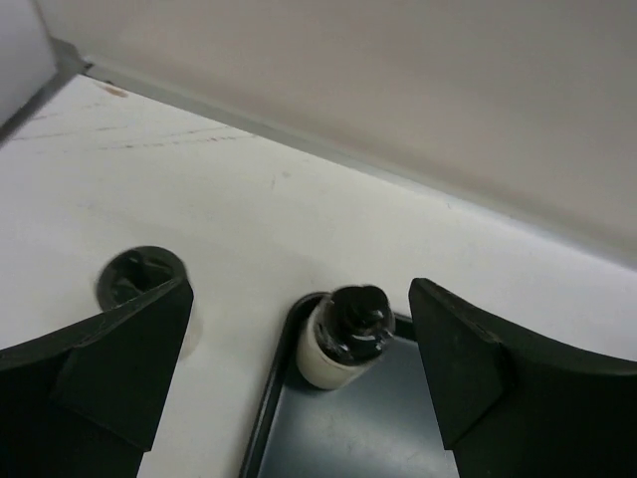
The black tray at (370, 428) lies roughly 262 mm from the fingertips.
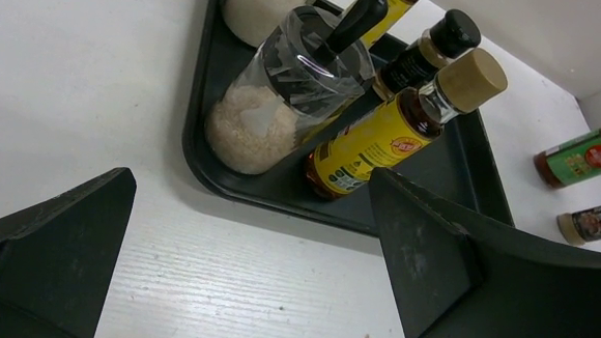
The slim yellow-labelled bottle at (402, 125) lies roughly 133 mm from the fingertips.
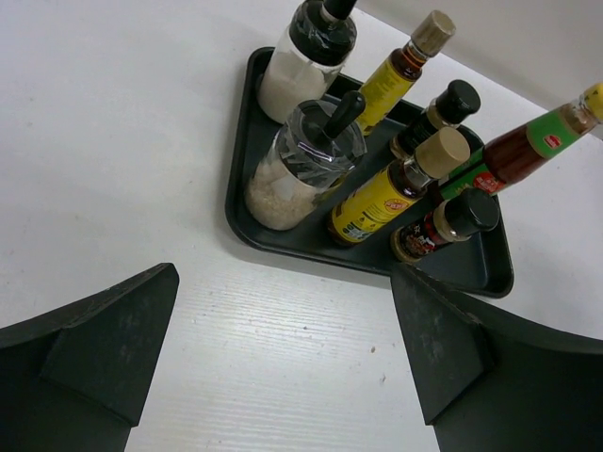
The black tray at (474, 266) lies roughly 361 mm from the fingertips.
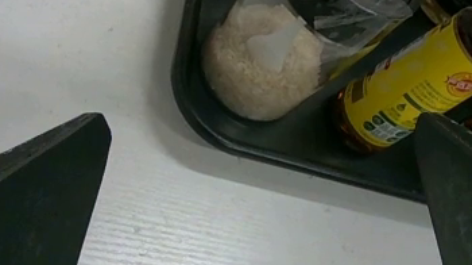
The slim yellow-labelled bottle at (469, 52) lies roughly 133 mm from the fingertips.
